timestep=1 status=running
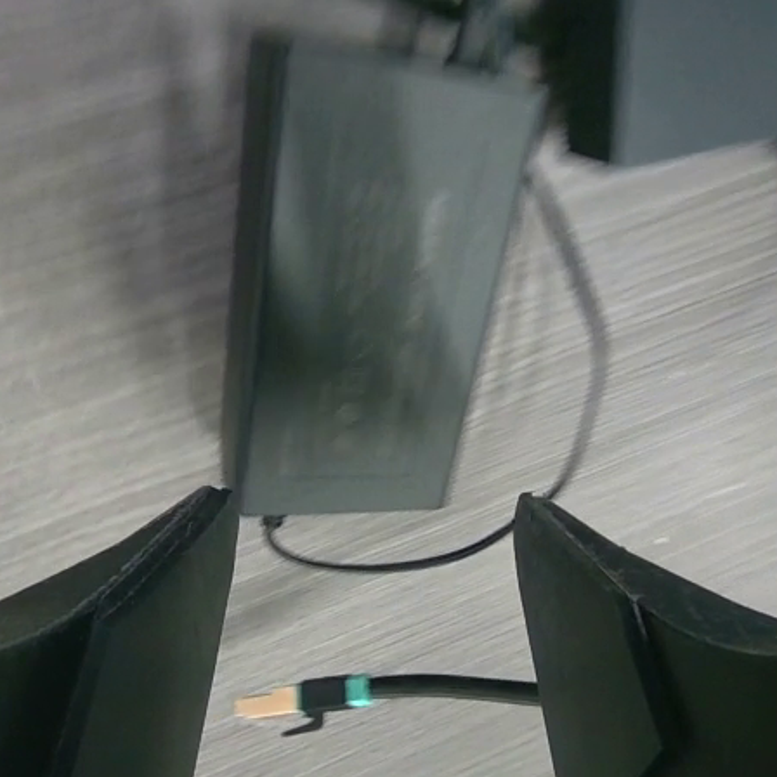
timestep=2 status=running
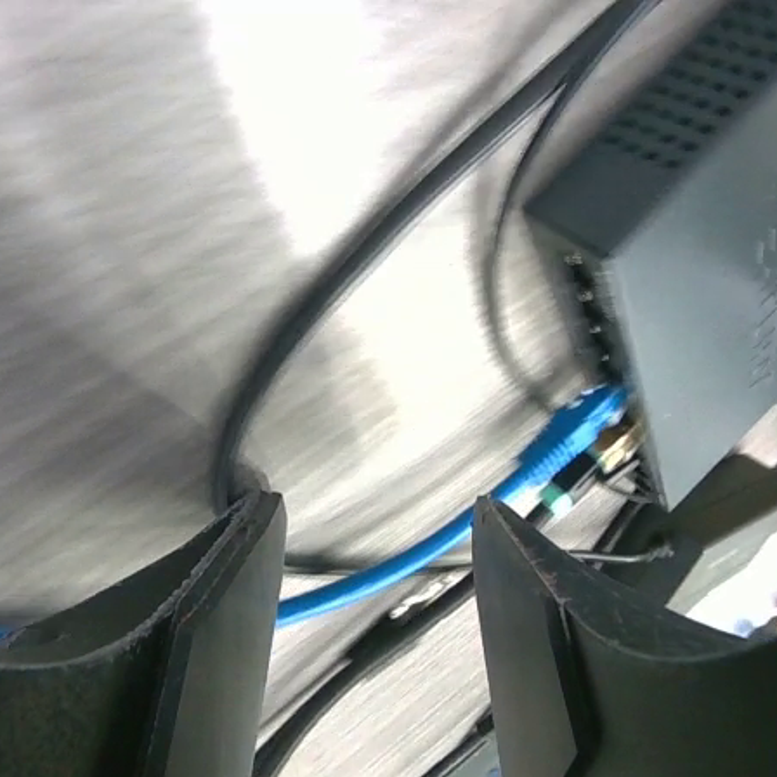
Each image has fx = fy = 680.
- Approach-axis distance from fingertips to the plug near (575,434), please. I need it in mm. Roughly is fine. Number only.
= 34
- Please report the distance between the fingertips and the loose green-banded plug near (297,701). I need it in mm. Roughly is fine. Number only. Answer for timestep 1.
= 88
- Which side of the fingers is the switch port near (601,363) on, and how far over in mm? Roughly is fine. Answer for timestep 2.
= right 59
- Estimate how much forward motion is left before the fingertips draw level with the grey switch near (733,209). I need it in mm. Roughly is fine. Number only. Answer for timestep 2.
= 49
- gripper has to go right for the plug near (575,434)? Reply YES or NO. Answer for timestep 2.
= YES
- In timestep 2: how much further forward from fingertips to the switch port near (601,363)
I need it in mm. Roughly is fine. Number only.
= 42
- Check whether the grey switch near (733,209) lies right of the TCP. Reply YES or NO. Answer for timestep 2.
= YES
